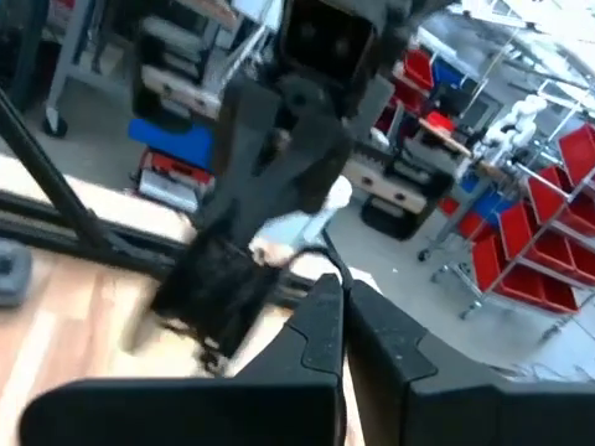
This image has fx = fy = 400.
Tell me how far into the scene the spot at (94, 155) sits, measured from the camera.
~85.1 in
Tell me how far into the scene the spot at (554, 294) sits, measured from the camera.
~126.8 in
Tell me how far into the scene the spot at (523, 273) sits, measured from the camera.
~118.8 in
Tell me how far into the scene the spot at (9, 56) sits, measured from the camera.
~82.3 in
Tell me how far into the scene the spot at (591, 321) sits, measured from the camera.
~169.7 in
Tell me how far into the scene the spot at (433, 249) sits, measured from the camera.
~139.1 in
